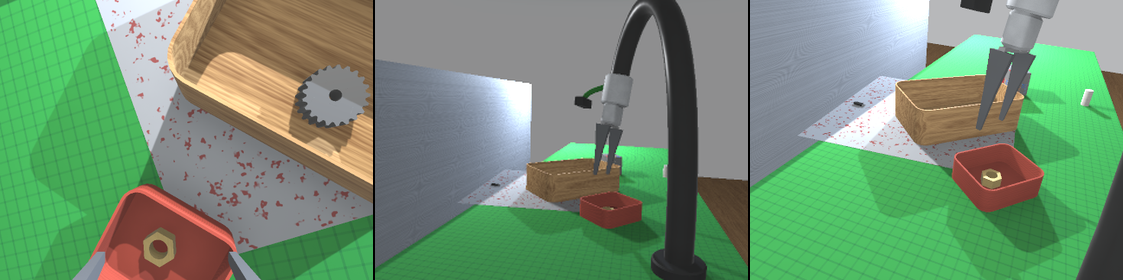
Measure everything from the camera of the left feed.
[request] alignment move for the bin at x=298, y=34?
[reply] Right 137 mm, then up 190 mm
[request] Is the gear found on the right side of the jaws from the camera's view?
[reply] Yes
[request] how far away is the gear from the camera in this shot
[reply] Around 220 mm
